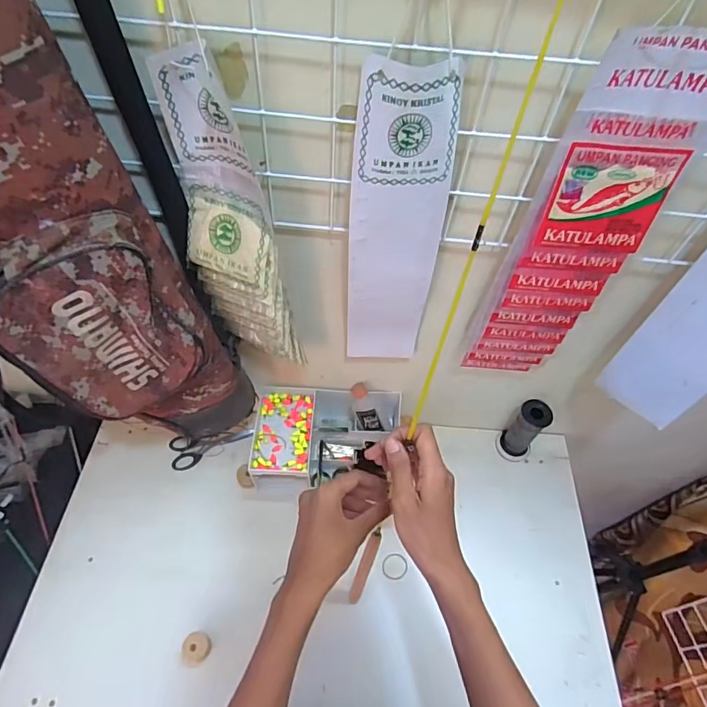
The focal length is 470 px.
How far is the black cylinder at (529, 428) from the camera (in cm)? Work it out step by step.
Opposite edges: (545, 403), (503, 452)
True size: about 10.8 cm
Size in pixels = sqrt((545 - 503)^2 + (452 - 403)^2) = 65 px
Distance = focal length * true size / size in pixels = 470 * 10.8 / 65 = 78.1 cm
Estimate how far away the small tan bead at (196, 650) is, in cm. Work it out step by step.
Opposite edges: (196, 631), (196, 665)
True size: about 4.7 cm
Size in pixels = 665 - 631 = 34 px
Distance = focal length * true size / size in pixels = 470 * 4.7 / 34 = 65.0 cm
